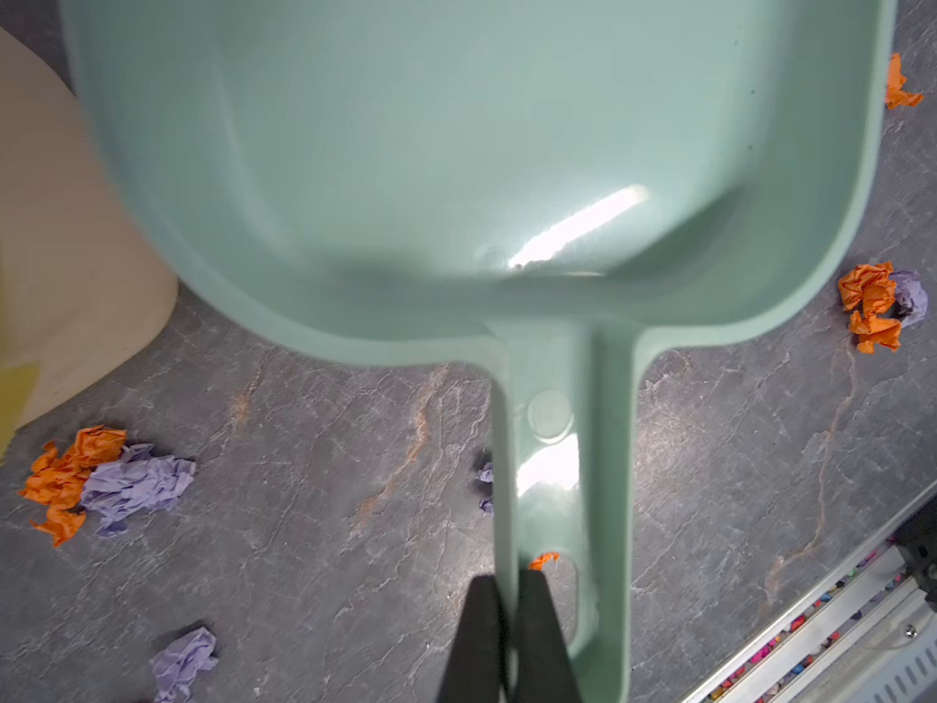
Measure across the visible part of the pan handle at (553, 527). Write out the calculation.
True span ≈ 2.8 cm
Edge pixels: (494, 525), (631, 530)
Span in the image = √((631 − 494)² + (530 − 525)²) = 137 px
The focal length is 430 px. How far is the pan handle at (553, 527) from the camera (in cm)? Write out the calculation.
Depth = focal length × true span ÷ span in the image = 430 × 2.8 ÷ 137 = 8.8 cm
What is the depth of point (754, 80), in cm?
10.6
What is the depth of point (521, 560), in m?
0.09
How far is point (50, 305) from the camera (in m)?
0.17
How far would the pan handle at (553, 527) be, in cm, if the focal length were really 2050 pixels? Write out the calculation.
Depth = focal length × true span ÷ span in the image = 2050 × 2.8 ÷ 137 = 41.9 cm
